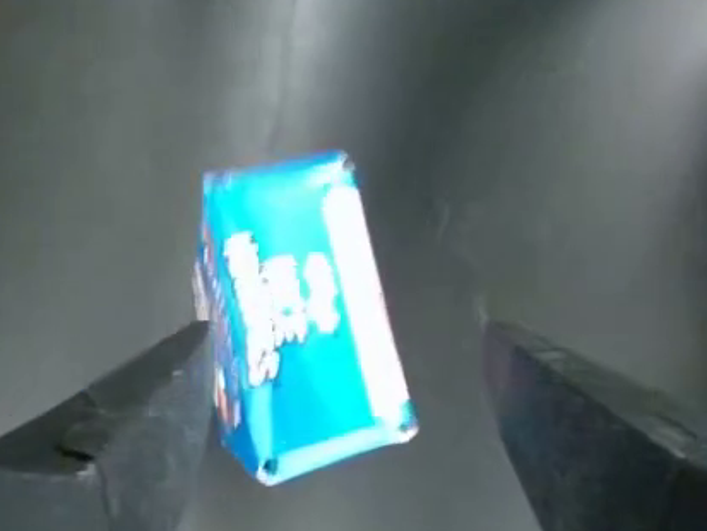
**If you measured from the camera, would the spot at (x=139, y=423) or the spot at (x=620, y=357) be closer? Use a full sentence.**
In the comparison between the spot at (x=139, y=423) and the spot at (x=620, y=357), the closer to the camera is the spot at (x=139, y=423).

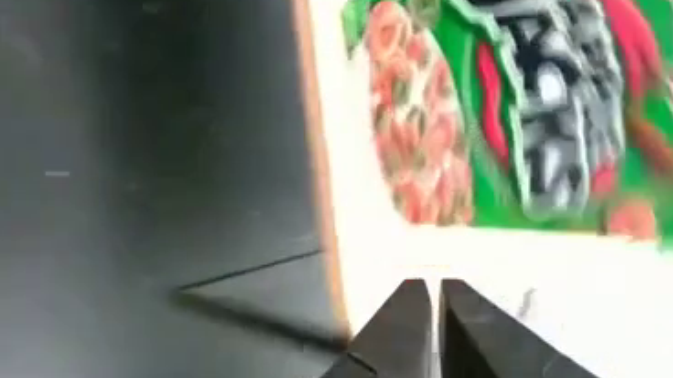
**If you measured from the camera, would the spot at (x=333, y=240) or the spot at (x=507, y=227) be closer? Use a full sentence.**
In the comparison between the spot at (x=333, y=240) and the spot at (x=507, y=227), the closer to the camera is the spot at (x=507, y=227).

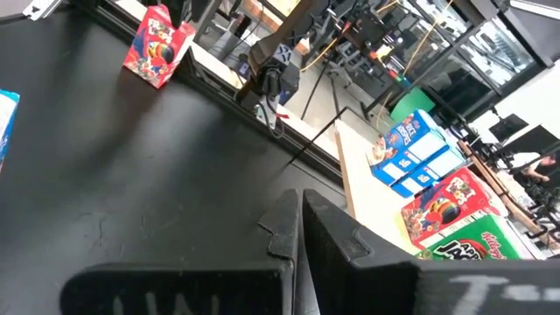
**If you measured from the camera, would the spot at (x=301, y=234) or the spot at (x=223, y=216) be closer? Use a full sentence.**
In the comparison between the spot at (x=301, y=234) and the spot at (x=223, y=216), the closer to the camera is the spot at (x=301, y=234).

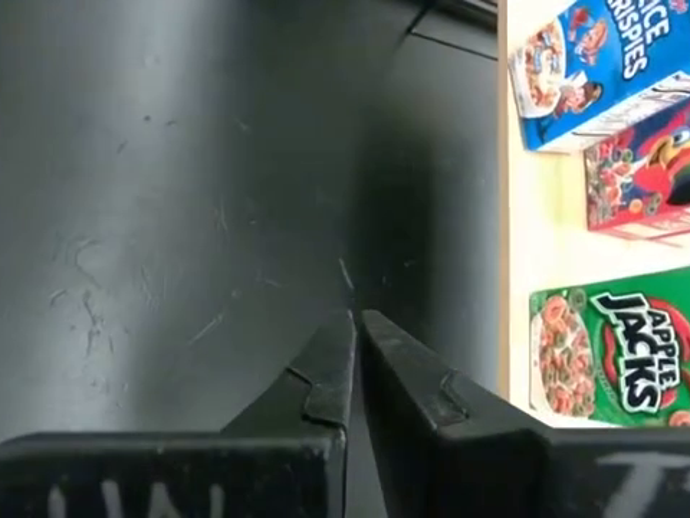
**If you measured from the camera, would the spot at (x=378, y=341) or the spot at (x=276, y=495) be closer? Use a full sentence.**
In the comparison between the spot at (x=378, y=341) and the spot at (x=276, y=495), the closer to the camera is the spot at (x=276, y=495).

